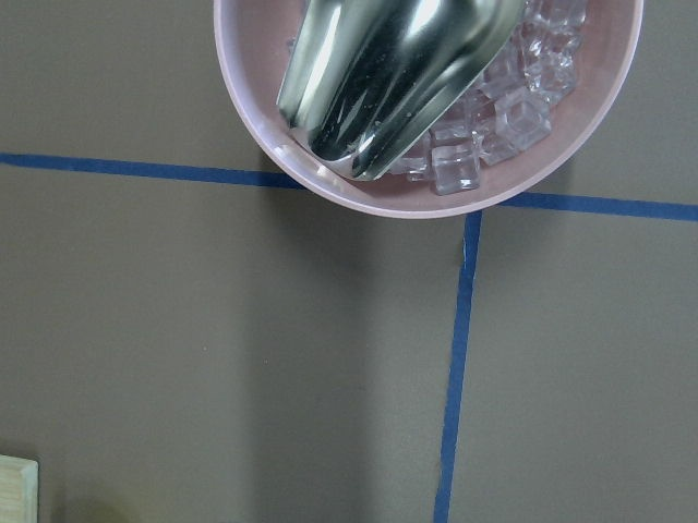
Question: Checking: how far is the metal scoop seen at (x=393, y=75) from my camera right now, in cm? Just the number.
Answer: 25.8

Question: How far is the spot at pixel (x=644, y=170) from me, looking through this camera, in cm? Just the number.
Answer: 31.8

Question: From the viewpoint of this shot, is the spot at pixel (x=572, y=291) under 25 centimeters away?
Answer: No.

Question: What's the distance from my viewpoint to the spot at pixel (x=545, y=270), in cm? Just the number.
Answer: 33.0

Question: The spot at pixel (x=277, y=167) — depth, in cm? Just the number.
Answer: 34.8

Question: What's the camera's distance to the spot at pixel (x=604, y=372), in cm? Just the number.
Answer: 33.0

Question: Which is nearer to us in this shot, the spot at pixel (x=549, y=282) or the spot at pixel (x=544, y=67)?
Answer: spot at pixel (x=544, y=67)

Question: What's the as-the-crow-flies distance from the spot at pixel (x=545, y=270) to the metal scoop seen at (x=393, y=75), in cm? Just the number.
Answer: 16.3

